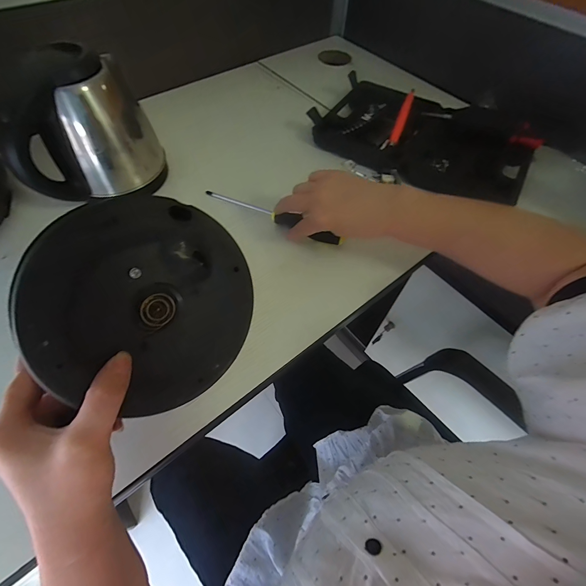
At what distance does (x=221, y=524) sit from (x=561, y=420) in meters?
0.503

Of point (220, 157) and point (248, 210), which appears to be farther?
point (220, 157)

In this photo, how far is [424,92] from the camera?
60.2 cm

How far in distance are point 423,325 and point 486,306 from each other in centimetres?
20.1

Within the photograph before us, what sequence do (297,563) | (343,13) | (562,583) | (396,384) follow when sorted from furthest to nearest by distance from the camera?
(343,13) > (396,384) > (297,563) > (562,583)

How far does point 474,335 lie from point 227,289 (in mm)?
587

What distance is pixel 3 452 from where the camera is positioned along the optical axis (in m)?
0.174

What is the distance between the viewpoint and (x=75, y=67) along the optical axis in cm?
35.1

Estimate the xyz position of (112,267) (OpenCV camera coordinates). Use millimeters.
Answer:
(-114, -16, 193)

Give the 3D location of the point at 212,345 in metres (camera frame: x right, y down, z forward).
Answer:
(-0.064, 0.041, 0.243)

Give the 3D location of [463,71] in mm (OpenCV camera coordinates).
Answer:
(346, -448, 620)

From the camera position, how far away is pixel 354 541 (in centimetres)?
22.0

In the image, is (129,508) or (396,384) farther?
(129,508)

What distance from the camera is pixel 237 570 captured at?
39.8cm

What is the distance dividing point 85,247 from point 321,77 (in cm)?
69.7

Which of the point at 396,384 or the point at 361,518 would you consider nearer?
the point at 361,518

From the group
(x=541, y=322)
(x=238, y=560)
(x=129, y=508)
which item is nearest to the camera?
(x=541, y=322)

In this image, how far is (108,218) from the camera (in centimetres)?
18.4

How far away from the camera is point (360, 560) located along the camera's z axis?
0.211m

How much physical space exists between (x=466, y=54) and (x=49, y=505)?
869mm

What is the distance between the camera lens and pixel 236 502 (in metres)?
0.521

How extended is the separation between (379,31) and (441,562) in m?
0.964

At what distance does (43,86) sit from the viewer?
331 mm
